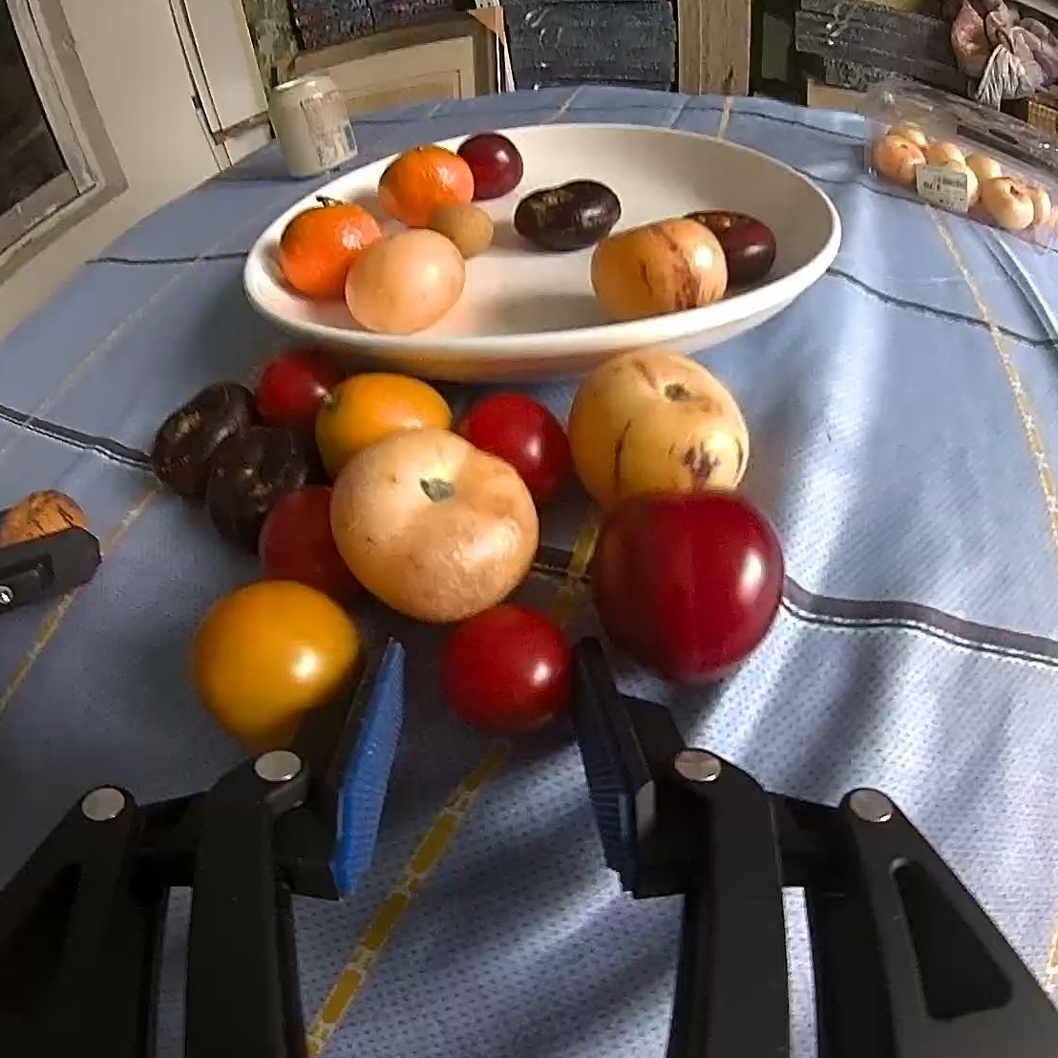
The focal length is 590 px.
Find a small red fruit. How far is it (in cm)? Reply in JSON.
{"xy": [512, 428], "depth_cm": 14.5}
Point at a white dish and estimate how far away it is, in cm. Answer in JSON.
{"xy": [528, 315], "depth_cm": 20.8}
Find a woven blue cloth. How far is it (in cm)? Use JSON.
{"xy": [936, 665], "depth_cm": 10.8}
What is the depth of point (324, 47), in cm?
117.6
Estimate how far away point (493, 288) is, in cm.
22.6
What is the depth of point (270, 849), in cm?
6.1
